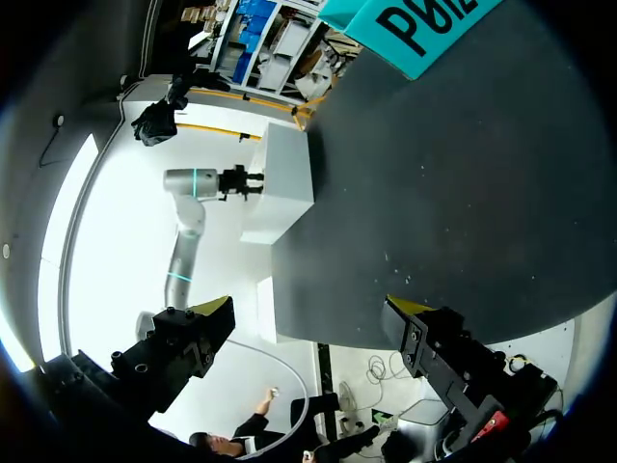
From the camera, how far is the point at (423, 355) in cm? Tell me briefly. About 6.0 centimeters from the camera.
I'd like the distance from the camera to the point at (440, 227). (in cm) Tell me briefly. Depth: 22.4 centimeters.
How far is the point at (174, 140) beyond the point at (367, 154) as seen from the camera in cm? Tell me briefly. That's about 119.5 centimeters.
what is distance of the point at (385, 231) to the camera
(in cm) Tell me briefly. Close to 31.3 centimeters.
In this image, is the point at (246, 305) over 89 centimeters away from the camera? yes
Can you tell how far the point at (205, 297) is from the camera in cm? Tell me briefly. Depth: 136.6 centimeters.
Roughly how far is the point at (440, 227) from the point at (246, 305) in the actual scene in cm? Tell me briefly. Straight line: 156.5 centimeters.
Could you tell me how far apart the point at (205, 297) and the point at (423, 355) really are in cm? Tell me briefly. My estimate is 163.4 centimeters.
